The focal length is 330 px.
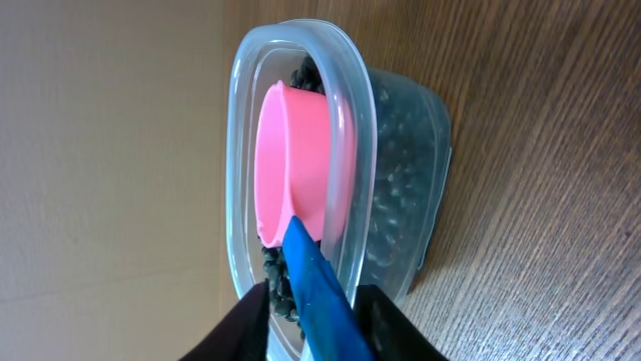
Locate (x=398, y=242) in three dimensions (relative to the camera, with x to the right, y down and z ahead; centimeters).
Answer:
(3.6, 2.7, 14.3)

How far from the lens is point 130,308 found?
521 mm

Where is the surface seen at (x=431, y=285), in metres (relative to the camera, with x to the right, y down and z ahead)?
(0.059, 0.054, 0.167)

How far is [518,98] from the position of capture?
12.4cm

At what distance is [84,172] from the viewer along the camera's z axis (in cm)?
41.9

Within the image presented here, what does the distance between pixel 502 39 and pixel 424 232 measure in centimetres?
8.7

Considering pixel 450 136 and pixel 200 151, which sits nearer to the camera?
pixel 450 136

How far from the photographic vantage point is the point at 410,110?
0.418 ft

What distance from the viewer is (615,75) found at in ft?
0.32

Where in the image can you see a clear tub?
[402, 150]

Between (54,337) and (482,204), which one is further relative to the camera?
(54,337)

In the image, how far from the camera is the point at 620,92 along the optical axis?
3.86 inches

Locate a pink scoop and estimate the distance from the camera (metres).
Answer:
[295, 150], 0.120 metres

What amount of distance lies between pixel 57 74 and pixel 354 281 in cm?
43.3

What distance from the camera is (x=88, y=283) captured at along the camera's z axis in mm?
473

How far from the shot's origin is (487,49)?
13.2 cm

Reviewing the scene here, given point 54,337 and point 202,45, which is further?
point 54,337

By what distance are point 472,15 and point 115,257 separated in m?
0.53

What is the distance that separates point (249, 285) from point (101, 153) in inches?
13.22
